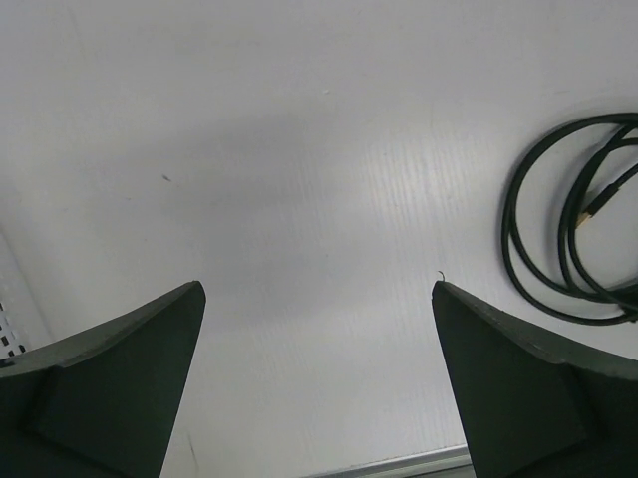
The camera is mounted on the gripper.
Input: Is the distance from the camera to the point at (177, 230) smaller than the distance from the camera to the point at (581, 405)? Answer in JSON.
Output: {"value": false}
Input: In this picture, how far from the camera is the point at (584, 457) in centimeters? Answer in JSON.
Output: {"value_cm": 6.4}
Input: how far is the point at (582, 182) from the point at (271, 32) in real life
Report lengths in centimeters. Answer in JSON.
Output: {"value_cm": 25.7}
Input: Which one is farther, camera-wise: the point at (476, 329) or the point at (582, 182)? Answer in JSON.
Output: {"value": "point at (582, 182)"}
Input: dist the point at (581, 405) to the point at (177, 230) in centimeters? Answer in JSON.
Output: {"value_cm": 28.8}
